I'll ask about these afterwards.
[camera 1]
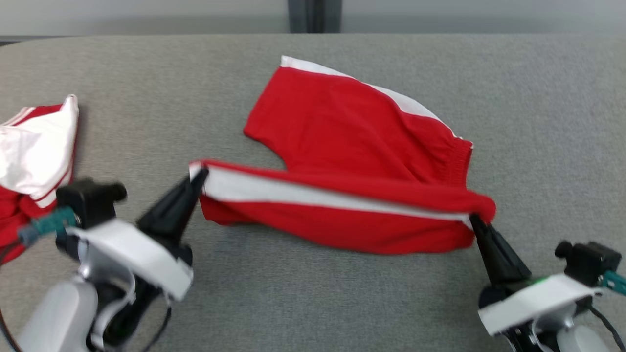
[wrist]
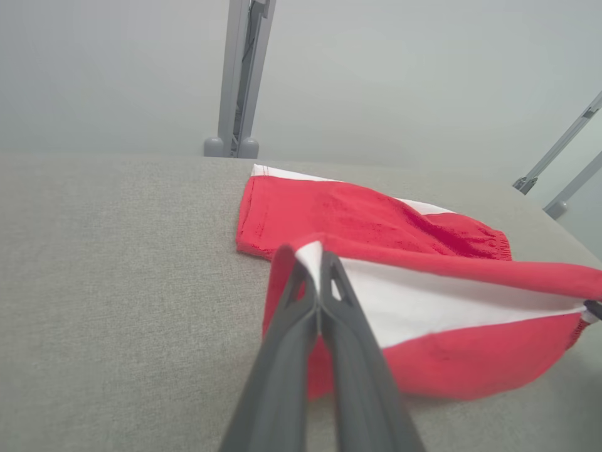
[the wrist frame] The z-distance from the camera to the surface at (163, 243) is 10.4 inches.
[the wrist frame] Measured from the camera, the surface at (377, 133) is 30.0 inches away.
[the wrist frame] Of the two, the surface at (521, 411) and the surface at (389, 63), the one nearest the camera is the surface at (521, 411).
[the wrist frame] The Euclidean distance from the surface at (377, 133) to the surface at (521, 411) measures 25.7 inches.
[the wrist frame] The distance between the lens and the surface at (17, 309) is 7.8 inches.
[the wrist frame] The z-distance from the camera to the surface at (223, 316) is 8.9 inches.
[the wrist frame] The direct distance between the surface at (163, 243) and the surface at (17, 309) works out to 3.9 inches.
